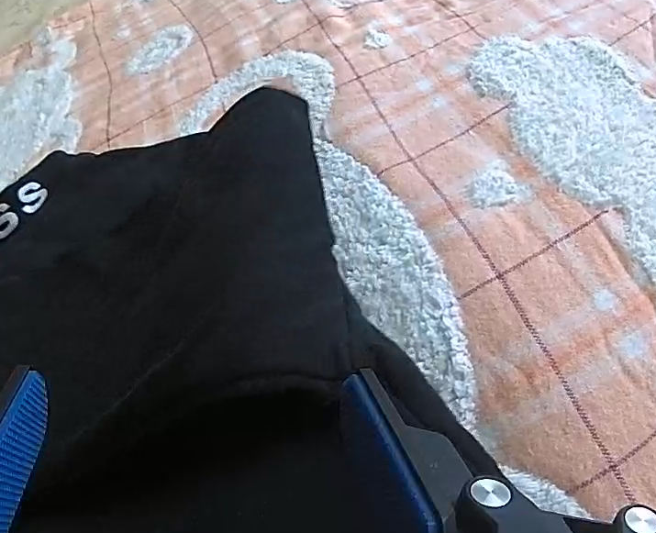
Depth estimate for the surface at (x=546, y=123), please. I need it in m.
0.237
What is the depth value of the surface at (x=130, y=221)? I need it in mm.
262
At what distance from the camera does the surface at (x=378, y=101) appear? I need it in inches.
11.2
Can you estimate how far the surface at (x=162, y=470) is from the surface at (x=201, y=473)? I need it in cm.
1.5
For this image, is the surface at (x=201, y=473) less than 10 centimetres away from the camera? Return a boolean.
false
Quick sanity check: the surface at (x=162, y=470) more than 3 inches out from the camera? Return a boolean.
true
